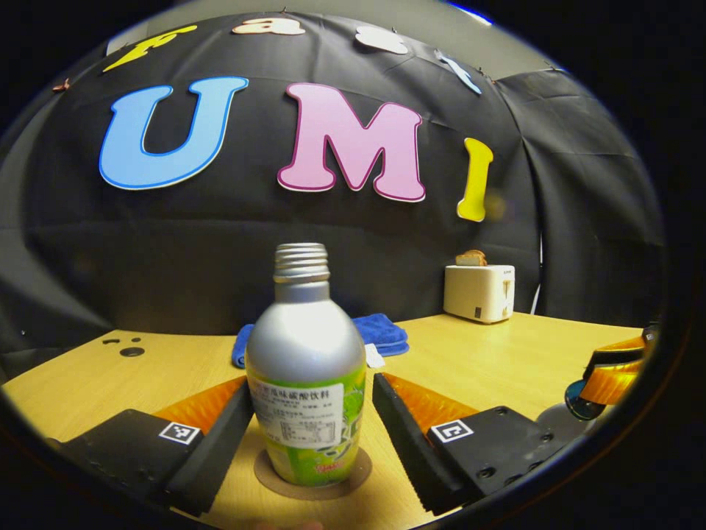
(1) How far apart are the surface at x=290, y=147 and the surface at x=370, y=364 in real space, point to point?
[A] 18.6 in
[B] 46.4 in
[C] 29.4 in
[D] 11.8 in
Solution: [A]
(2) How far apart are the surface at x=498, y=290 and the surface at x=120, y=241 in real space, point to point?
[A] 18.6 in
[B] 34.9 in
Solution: [B]
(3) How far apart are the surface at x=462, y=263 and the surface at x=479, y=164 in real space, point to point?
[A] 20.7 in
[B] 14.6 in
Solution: [B]
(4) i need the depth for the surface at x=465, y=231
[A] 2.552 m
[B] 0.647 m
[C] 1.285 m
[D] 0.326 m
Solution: [B]
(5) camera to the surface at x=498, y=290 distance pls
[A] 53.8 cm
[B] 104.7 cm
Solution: [A]
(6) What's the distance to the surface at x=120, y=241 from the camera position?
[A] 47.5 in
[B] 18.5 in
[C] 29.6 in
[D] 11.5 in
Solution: [D]
